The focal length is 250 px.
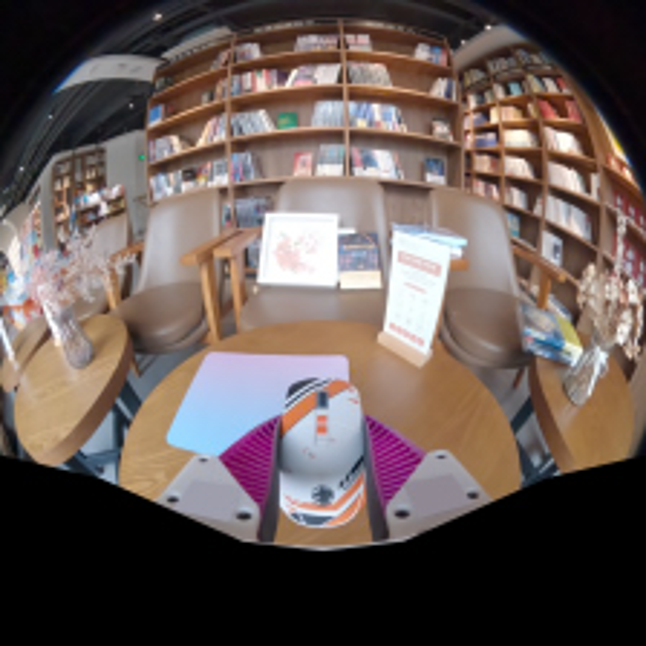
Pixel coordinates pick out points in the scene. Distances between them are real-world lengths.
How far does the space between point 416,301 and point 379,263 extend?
1.741 feet

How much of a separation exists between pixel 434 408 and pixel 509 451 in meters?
0.147

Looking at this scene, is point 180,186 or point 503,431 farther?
point 180,186

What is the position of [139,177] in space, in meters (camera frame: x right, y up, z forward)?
(-4.471, 3.528, 4.045)

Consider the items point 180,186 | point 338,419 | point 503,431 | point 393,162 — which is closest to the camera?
point 338,419

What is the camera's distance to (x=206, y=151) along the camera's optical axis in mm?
1601

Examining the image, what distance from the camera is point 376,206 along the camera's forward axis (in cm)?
91.8

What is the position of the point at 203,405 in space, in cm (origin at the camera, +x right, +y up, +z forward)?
(-18.5, -12.8, 34.3)

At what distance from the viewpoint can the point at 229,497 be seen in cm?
7.0

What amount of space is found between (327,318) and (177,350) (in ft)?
1.653

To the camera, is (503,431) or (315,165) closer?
(503,431)

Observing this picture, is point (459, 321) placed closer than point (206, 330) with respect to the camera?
Yes

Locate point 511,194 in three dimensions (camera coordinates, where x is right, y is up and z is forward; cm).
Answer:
(205.3, 138.7, 186.6)

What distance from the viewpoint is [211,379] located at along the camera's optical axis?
39.0 centimetres

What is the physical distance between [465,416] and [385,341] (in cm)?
20.7

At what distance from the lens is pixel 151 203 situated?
167.6 cm

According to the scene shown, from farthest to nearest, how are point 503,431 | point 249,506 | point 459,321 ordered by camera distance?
point 459,321, point 503,431, point 249,506

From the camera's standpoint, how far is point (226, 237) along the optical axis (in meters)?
0.856

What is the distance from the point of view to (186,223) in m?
0.968

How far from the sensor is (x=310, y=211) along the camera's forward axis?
0.943 metres

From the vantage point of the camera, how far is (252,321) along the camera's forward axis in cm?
71.5

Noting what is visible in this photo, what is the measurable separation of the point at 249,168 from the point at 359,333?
5.610ft

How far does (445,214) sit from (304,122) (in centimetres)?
145.5
